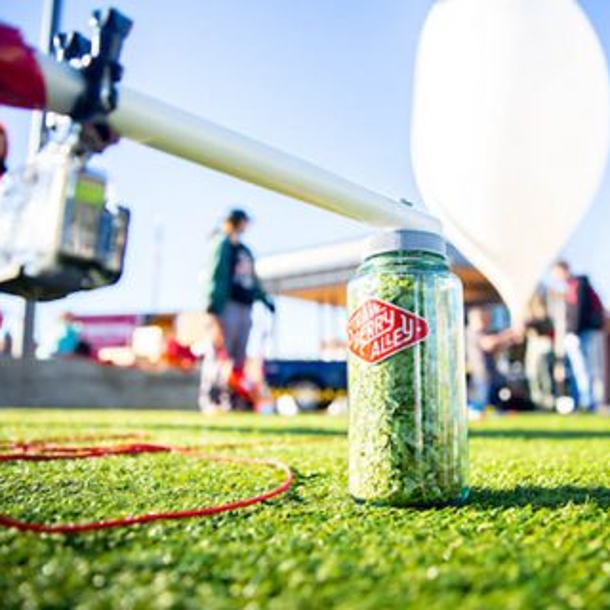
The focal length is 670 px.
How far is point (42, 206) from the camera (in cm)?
40.0
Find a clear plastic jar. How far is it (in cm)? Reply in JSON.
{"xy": [406, 374], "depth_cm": 49.6}
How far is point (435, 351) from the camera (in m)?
0.510
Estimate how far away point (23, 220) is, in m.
0.405
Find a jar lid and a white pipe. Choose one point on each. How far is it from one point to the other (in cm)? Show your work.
Jar lid: pixel (405, 243), depth ~ 51.2 cm
White pipe: pixel (235, 153), depth ~ 47.7 cm
Difference across the image ~ 13.6 cm
Depth difference = 51.2 - 47.7 = 3.5 cm
Distance = sqrt(difference across the image**2 + depth difference**2) = sqrt(13.6**2 + 3.5**2) = 14.0 cm
